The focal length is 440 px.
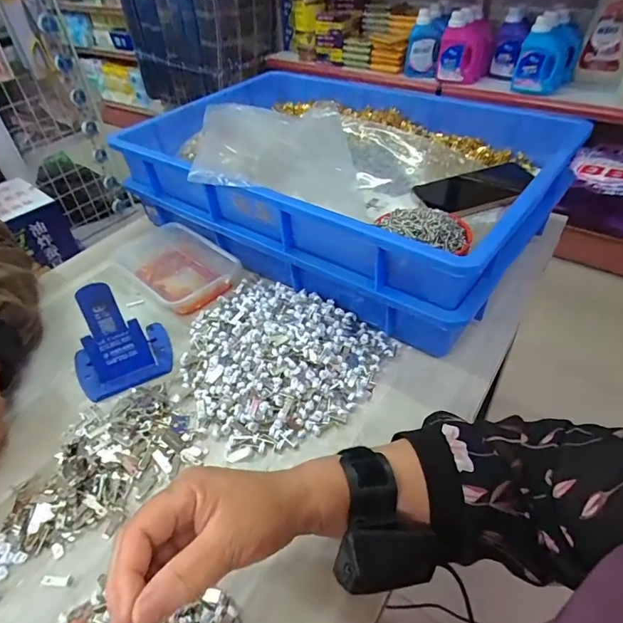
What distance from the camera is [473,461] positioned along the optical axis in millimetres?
320

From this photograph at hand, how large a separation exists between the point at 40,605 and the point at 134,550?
0.17m

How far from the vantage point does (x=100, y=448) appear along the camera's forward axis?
16.07 inches

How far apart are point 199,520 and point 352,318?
301 mm

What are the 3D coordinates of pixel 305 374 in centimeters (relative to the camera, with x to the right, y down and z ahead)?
(-0.6, 6.4, 44.7)

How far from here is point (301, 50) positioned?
2.03 m

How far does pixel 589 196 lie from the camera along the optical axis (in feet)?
4.29

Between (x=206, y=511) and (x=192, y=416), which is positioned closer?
(x=206, y=511)

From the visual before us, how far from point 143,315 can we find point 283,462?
288 millimetres

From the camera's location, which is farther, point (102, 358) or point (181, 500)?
point (102, 358)

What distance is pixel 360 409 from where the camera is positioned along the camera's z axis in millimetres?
438

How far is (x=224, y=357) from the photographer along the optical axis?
48.5 cm

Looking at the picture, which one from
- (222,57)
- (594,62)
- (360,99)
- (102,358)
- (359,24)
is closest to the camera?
(102,358)

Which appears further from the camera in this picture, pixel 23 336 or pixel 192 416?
pixel 23 336

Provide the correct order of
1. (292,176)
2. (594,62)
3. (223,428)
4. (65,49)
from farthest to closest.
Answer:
(65,49)
(594,62)
(292,176)
(223,428)

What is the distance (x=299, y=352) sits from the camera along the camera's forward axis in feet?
1.52

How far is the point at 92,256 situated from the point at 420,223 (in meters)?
0.53

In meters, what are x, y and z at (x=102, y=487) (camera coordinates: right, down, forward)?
(-0.181, 0.153, 0.386)

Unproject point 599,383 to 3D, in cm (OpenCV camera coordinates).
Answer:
(113.2, 28.3, 174.4)

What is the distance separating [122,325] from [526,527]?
1.344 ft

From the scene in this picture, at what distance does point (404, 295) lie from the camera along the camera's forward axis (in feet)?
1.45

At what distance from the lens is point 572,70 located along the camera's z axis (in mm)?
1239

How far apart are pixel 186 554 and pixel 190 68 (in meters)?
2.29
